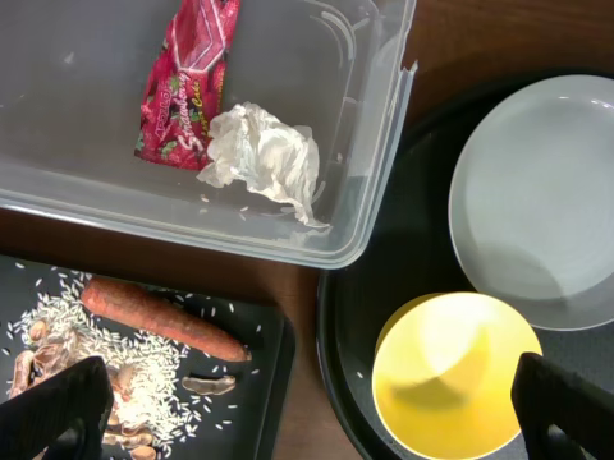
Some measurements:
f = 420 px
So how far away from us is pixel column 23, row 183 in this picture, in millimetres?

Roughly 300 millimetres

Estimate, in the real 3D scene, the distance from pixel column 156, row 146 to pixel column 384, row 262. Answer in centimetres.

Roughly 18.7 centimetres

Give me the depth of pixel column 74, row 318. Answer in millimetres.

Roughly 314 millimetres

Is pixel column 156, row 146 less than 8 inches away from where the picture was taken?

Nope

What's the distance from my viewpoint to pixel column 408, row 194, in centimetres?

Roughly 31.6 centimetres

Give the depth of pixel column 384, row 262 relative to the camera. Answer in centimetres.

Roughly 32.0 centimetres

